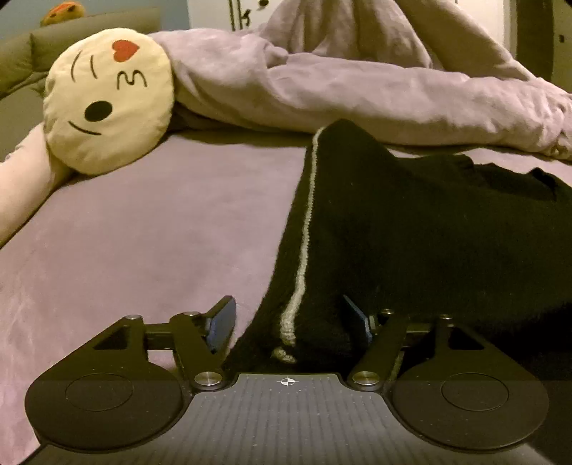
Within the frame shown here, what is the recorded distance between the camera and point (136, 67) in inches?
13.75

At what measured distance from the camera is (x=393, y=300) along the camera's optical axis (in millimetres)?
139

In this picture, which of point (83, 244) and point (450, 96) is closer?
point (83, 244)

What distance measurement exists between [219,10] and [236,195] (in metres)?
1.927

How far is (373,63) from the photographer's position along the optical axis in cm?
37.4

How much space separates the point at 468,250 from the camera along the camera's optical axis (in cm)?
15.5

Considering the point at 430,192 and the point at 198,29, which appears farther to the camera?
the point at 198,29

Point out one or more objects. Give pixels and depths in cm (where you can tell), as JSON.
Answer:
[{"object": "mauve bed sheet", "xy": [143, 233], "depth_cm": 23.9}, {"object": "black knit garment", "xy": [410, 233]}, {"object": "rolled mauve blanket", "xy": [357, 93], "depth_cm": 31.5}, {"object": "round cream emoji pillow", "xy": [107, 103], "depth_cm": 32.9}]

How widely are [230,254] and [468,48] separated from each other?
651 mm

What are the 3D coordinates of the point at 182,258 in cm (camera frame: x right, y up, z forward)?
(-8.6, -1.8, 21.1)

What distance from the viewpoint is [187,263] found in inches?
8.11

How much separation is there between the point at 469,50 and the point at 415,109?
344 millimetres

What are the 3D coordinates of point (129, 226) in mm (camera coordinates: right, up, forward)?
(-166, 11, 250)

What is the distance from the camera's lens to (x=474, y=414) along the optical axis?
4.0 cm

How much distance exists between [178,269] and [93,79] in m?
0.388

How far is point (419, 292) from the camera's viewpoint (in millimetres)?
140

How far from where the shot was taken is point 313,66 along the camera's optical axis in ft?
1.184

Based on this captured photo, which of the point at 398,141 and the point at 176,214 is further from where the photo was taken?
the point at 398,141
